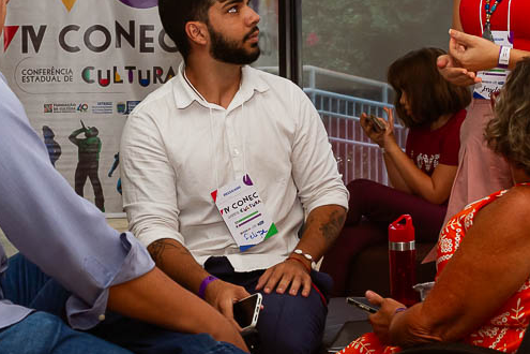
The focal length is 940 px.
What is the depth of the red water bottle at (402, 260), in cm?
218.6
